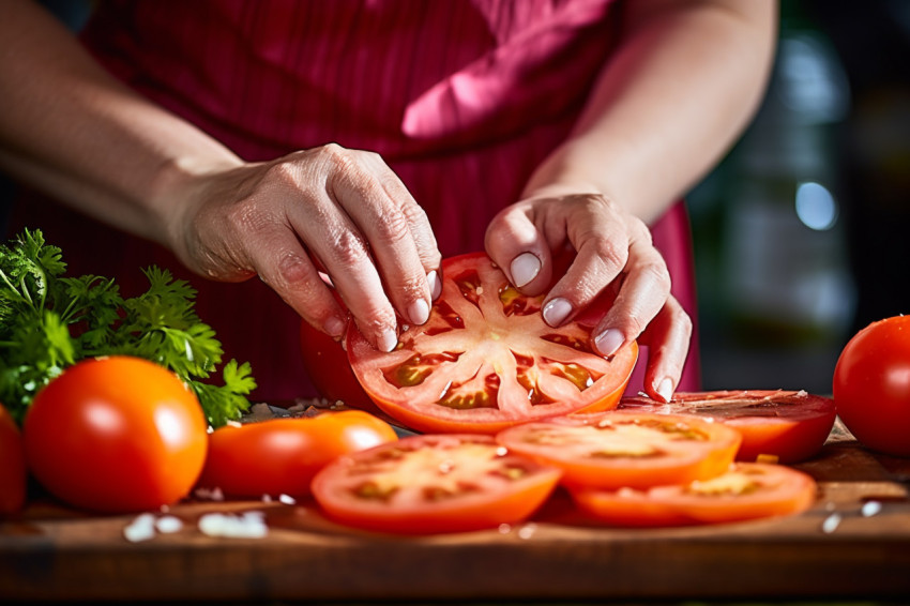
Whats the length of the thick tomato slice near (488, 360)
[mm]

115

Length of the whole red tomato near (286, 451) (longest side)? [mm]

69

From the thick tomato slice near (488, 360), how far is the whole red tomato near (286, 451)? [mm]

113

